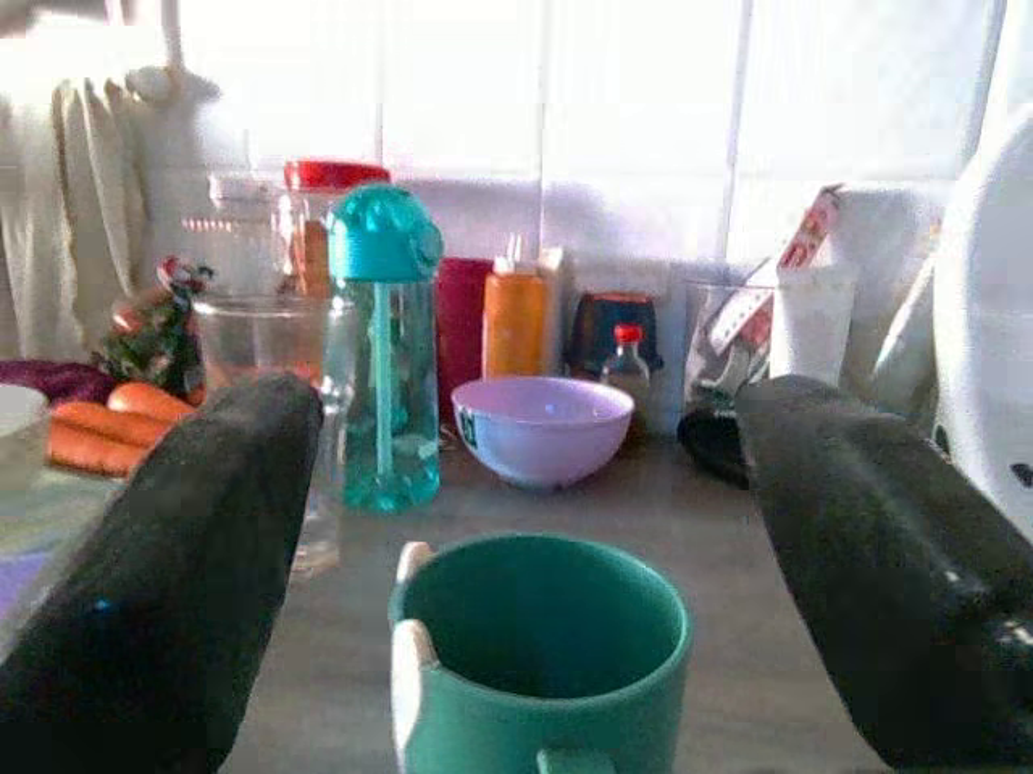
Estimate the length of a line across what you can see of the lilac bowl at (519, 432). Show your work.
True size ≈ 12.2 cm
Endpoints: (462, 432), (625, 432)
Size in pixels = 625 - 462 = 163 px
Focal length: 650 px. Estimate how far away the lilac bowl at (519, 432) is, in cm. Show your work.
Depth = focal length · true size / size in pixels = 650 · 12.2 / 163 = 48.7 cm
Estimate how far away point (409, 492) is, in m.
0.458
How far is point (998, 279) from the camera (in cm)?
36.6
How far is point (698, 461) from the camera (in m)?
0.551
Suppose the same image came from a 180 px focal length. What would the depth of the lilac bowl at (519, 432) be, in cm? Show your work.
Depth = focal length · true size / size in pixels = 180 · 12.2 / 163 = 13.5 cm
